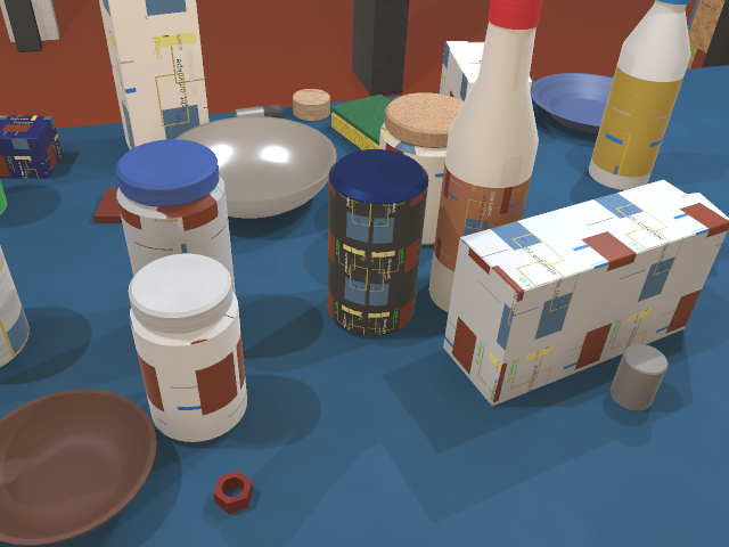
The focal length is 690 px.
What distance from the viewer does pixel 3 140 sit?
24.97 inches

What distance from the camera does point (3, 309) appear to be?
453 mm

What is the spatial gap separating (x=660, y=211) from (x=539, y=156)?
0.898ft

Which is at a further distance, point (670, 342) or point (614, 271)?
point (670, 342)

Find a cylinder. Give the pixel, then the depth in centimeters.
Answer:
(311,105), 76.5 centimeters

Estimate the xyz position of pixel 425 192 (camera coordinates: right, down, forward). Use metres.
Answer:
(0.040, -0.053, 0.451)

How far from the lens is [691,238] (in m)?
0.455

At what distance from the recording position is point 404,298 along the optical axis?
1.617ft

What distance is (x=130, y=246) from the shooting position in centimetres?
43.6

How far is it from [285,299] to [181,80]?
249 mm

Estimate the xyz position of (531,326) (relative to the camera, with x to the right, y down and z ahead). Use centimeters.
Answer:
(10.2, 3.2, 42.6)

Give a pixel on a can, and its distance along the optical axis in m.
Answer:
(375, 239), 0.450 m

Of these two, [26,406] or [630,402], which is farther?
[630,402]

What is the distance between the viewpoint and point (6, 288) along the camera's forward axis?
0.454 meters

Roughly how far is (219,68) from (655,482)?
2438 millimetres

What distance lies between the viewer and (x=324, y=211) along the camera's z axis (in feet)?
2.087

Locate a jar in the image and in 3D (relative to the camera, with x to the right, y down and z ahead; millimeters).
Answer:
(189, 345), at (-94, 39, 373)

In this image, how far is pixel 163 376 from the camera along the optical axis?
38.8 cm

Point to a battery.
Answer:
(261, 111)

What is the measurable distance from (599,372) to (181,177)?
31.2 cm
